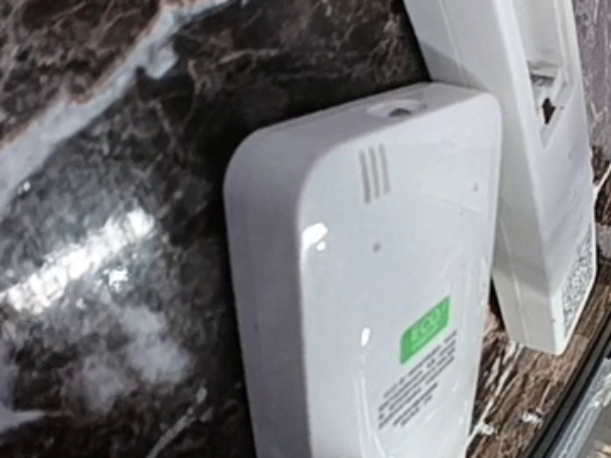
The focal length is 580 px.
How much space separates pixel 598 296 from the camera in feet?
0.958

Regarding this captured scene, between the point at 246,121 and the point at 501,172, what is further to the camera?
the point at 501,172

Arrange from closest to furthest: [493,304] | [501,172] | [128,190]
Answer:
1. [128,190]
2. [501,172]
3. [493,304]

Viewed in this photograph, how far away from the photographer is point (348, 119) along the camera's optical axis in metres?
0.080

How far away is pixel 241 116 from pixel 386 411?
5.4cm

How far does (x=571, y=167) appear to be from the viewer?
0.434ft

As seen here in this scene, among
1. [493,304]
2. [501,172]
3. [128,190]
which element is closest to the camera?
[128,190]

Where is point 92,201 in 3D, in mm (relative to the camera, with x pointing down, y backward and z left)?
(-3, -65, 25)

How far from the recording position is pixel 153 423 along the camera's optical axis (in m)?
0.081

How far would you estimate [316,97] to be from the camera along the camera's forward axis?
9.0cm

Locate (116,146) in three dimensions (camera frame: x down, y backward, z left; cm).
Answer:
(-1.0, -6.6, 2.2)

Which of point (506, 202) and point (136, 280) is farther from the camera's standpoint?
point (506, 202)

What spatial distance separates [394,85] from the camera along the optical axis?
10.4cm

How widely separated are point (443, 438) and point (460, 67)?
3.07 inches

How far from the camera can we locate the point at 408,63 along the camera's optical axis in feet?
0.347

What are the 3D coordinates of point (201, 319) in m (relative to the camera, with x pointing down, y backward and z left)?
(0.013, -0.083, 0.015)

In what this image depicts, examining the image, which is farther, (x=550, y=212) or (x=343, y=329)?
(x=550, y=212)

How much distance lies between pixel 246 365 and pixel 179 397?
0.45 inches

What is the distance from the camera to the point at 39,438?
0.067 m

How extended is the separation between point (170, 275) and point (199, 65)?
2.8 centimetres

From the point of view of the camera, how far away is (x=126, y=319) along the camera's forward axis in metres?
0.073

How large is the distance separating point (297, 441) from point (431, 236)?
0.038 m

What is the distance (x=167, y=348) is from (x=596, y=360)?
337 mm
